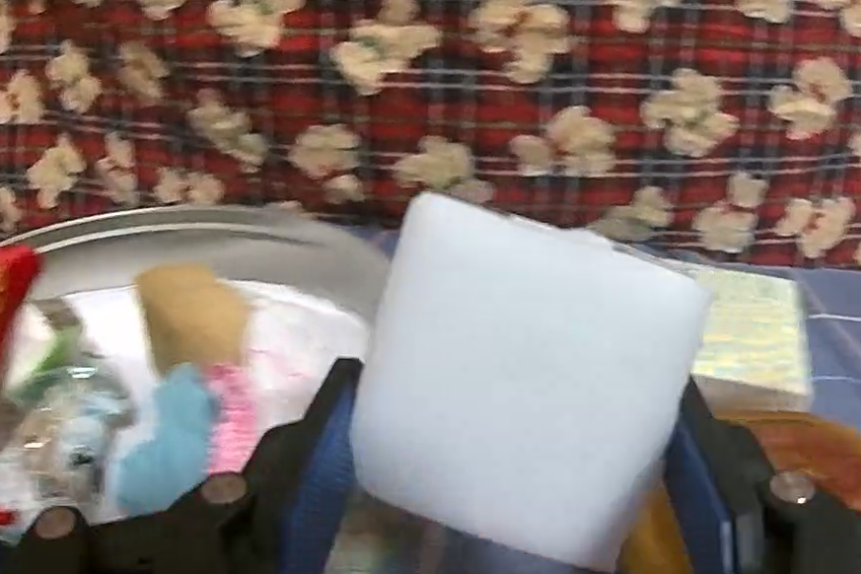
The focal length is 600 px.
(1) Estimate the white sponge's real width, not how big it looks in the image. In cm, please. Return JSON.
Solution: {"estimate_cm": 5.3}
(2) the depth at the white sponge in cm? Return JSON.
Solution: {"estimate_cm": 9.4}
